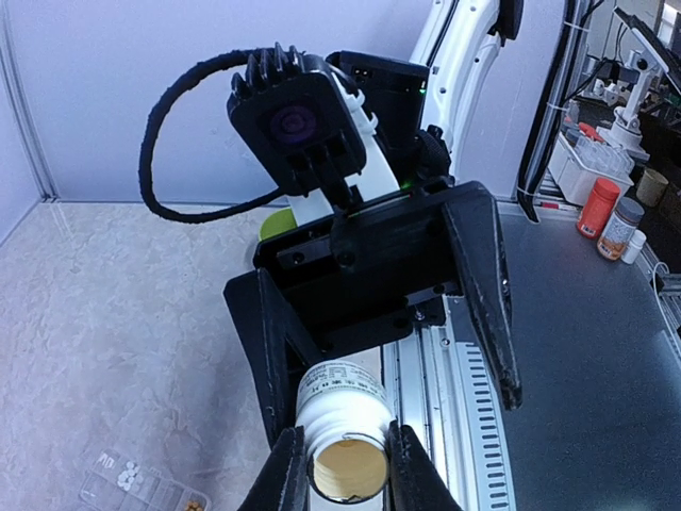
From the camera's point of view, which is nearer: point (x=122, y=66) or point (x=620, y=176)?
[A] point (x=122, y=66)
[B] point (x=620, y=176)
[A] point (x=122, y=66)
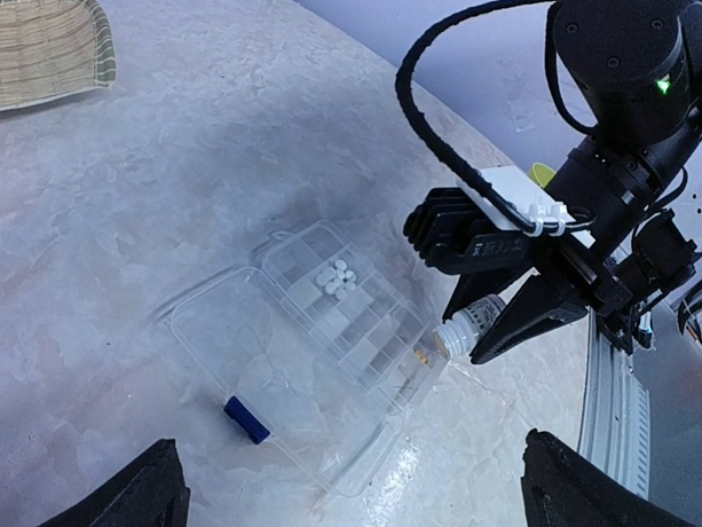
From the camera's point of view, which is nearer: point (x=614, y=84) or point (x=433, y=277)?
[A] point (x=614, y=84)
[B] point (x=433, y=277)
[A] point (x=614, y=84)
